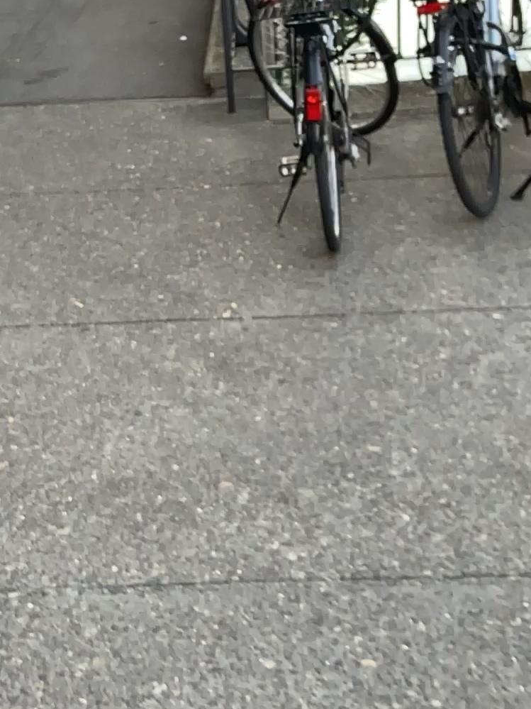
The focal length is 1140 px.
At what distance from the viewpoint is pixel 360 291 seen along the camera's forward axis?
3.29 meters

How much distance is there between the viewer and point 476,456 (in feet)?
8.33

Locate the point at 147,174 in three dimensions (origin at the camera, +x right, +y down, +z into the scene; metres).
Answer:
(-0.45, -0.69, 4.32)

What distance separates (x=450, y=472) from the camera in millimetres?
2490

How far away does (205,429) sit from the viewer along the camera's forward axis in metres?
2.67

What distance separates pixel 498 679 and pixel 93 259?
2042 millimetres

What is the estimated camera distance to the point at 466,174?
4.09m

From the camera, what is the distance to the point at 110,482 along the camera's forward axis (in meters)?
2.50

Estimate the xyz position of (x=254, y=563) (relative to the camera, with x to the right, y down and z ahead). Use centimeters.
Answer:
(-2, 40, 226)

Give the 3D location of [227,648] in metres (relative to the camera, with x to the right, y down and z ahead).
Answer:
(-0.07, 0.51, 2.05)

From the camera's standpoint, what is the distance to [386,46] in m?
3.67

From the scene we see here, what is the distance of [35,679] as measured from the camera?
200 cm

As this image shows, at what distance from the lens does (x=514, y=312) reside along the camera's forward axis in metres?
3.14
